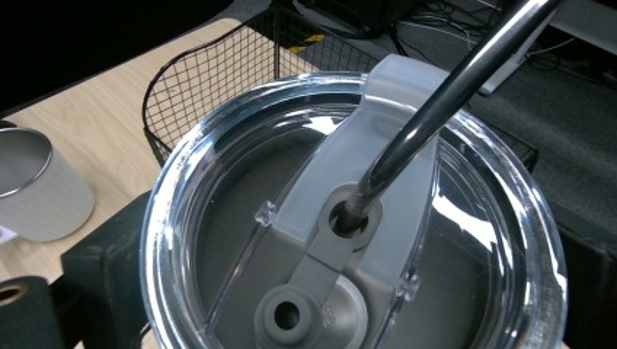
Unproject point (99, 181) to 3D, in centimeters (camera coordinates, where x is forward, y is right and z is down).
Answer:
(40.3, -26.7, 0.9)

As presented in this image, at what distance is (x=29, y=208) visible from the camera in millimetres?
299

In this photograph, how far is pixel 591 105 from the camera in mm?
1597

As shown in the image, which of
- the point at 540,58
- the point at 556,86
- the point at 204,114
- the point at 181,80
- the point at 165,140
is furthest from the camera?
the point at 540,58

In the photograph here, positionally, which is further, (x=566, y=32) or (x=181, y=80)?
(x=566, y=32)

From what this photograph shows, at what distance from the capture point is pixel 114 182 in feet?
1.327

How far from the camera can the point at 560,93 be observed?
163.0 cm

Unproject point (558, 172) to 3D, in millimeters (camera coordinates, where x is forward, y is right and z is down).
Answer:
(1323, 1055, -8)

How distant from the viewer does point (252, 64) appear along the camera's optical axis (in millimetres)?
562

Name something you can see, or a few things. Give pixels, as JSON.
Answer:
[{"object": "shiny metal straw", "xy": [443, 102]}]

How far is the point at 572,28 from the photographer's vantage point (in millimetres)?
1490

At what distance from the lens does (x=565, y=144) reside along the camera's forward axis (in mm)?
1419

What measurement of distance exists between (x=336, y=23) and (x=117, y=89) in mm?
1528

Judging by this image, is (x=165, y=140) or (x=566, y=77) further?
(x=566, y=77)

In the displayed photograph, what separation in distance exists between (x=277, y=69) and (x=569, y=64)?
2.085m

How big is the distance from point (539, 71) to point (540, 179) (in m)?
0.787

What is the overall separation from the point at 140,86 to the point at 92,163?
156mm

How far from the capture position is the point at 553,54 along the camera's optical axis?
1811 millimetres
